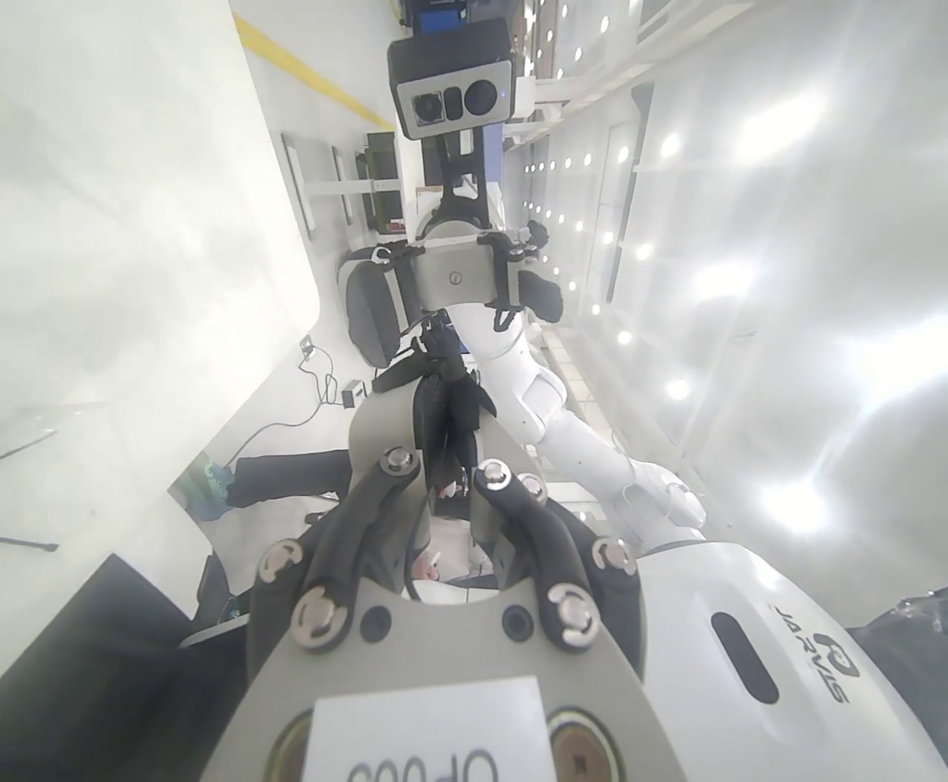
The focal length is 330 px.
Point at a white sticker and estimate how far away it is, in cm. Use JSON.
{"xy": [482, 732], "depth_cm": 4.8}
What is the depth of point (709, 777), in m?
0.27
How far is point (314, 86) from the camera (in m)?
2.02
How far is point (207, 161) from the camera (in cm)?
35.0
